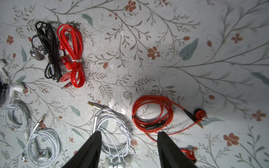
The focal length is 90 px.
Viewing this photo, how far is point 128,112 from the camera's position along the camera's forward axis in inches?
6.34

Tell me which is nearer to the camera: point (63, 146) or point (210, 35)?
point (210, 35)

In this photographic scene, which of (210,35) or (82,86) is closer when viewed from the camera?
(210,35)

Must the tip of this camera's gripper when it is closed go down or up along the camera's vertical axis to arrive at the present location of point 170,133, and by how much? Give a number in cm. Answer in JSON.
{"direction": "down", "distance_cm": 2.6}

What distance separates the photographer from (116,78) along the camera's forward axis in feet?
0.53

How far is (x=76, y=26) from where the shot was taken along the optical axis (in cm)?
16.6

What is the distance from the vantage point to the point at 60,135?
187 mm

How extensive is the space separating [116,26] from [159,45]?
7.4 cm

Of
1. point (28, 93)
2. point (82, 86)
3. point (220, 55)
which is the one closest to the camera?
point (220, 55)

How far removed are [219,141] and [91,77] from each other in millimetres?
223

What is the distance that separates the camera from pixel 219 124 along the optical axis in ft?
0.46

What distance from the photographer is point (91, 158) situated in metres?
0.08

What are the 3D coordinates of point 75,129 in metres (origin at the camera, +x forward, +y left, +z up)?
(0.181, 0.106, -0.084)

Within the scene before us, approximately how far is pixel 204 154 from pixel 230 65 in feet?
0.42

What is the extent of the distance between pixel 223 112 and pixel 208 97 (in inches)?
1.10

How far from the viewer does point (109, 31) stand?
156mm

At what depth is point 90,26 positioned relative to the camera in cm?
16.1

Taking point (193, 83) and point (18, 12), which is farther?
point (18, 12)

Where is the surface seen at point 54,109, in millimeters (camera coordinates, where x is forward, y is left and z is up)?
(186, 151, -50)

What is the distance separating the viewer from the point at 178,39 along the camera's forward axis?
0.458ft

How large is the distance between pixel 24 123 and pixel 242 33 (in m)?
0.39

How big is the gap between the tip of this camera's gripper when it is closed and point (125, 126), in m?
0.06

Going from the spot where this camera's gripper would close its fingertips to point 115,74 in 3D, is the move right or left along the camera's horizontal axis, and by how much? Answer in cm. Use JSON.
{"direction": "left", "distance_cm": 2.7}

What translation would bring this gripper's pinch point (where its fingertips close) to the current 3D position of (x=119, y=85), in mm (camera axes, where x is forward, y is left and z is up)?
(65, 18, 46)

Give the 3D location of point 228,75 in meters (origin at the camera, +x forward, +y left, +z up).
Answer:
(0.133, -0.139, 0.009)

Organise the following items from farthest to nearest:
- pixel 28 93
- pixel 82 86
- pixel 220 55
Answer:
1. pixel 28 93
2. pixel 82 86
3. pixel 220 55

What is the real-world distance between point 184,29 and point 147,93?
0.10m
